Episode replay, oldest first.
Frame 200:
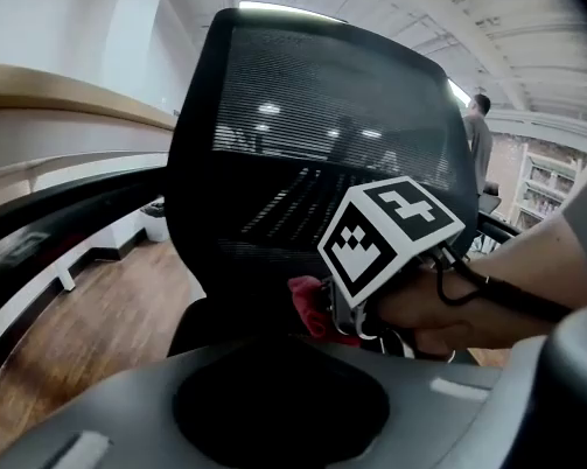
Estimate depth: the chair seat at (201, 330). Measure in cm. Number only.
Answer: 20.4
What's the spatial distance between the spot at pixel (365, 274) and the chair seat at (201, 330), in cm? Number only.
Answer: 22.5
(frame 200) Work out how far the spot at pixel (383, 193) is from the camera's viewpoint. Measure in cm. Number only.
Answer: 11.8
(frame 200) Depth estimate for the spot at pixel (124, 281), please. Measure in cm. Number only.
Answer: 74.5
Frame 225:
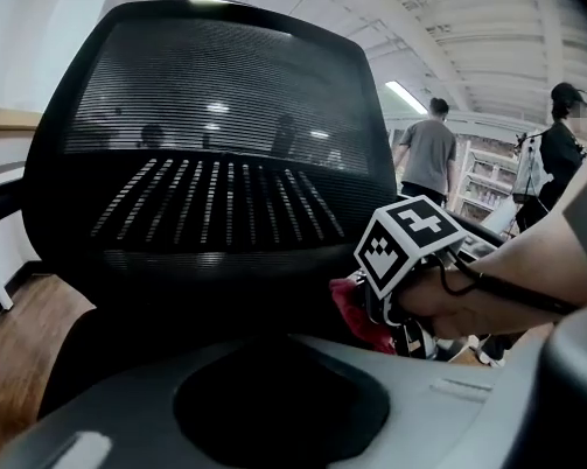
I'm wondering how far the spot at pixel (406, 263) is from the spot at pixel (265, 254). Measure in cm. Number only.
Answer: 17.7
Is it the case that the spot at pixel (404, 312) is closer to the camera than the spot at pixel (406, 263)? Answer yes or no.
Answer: no
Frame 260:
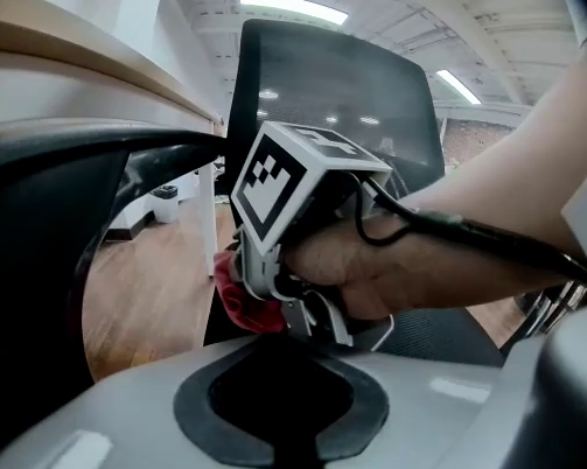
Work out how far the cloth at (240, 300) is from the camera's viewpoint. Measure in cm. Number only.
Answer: 17.0
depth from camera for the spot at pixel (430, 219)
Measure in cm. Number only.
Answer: 8.7
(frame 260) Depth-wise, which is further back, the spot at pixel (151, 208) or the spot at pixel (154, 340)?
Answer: spot at pixel (151, 208)
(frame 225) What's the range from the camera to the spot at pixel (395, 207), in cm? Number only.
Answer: 16.5
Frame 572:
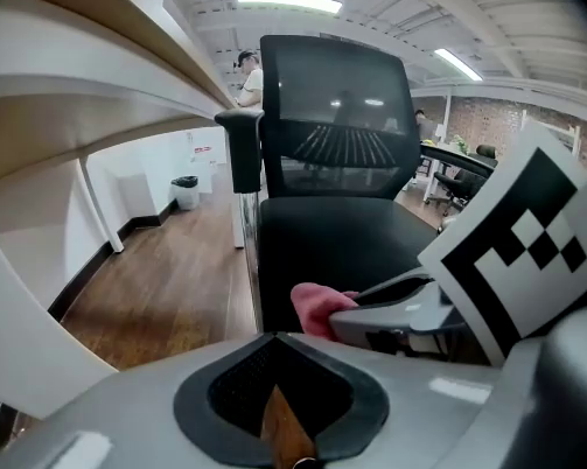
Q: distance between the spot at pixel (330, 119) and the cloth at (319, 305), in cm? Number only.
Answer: 49.4
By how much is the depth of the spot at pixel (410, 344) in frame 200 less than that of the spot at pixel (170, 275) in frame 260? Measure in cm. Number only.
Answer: 68.8
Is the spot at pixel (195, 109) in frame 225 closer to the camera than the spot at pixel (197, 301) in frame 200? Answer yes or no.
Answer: yes
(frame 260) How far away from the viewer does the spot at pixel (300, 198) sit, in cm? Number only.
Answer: 10.1
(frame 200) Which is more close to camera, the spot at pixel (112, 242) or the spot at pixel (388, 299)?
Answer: spot at pixel (388, 299)
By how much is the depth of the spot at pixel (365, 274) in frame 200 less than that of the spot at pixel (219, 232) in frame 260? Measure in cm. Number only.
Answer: 115.2
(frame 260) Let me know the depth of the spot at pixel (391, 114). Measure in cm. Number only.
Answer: 33.1
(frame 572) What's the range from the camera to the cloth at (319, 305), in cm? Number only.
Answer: 16.2
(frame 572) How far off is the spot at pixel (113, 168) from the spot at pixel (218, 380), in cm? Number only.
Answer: 162.3
